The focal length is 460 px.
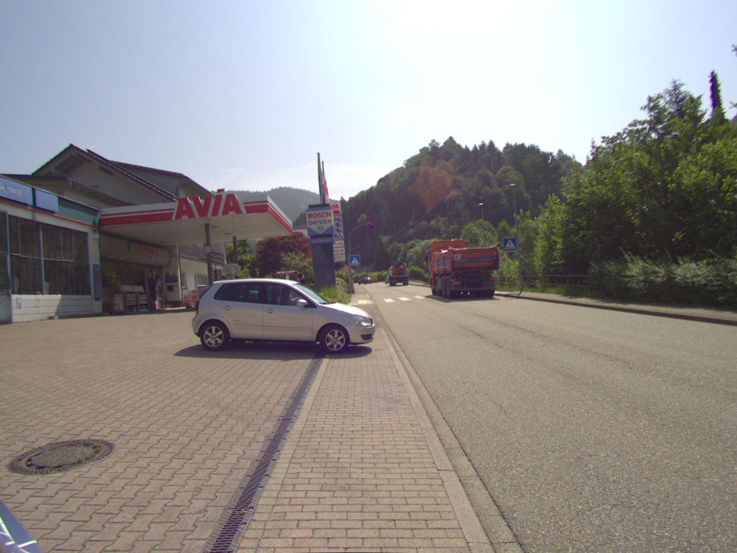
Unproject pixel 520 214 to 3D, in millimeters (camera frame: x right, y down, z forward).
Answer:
(10201, -4051, 31275)

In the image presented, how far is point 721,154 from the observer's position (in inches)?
581

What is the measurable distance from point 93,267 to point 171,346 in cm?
1300

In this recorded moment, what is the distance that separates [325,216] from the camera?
2013 centimetres

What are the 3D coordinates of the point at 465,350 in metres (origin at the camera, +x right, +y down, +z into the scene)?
(1.93, 1.42, 9.23)

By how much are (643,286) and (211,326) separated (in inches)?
533

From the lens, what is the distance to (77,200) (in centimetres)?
2192

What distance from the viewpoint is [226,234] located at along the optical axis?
25607 millimetres

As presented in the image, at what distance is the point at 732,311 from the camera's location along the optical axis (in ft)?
36.7

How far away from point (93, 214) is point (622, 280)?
21969mm

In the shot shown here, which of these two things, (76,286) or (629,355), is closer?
(629,355)

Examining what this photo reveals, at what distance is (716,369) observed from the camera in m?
5.85

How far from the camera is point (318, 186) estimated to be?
73.0ft

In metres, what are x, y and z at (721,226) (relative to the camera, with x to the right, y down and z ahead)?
(10.62, -1.48, 14.22)

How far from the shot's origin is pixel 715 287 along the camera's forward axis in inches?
481

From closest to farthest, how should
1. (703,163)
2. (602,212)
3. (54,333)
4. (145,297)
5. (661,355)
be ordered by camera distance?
(661,355), (54,333), (703,163), (602,212), (145,297)

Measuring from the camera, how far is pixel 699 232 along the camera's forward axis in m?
15.6

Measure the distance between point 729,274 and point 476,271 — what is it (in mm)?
12564

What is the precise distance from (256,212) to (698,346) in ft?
57.2

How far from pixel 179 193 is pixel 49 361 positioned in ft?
81.9

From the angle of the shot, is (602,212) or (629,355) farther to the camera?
(602,212)

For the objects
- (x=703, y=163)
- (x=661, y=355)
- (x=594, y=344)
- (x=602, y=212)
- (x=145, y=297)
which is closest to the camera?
(x=661, y=355)

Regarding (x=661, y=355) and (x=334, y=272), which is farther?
(x=334, y=272)
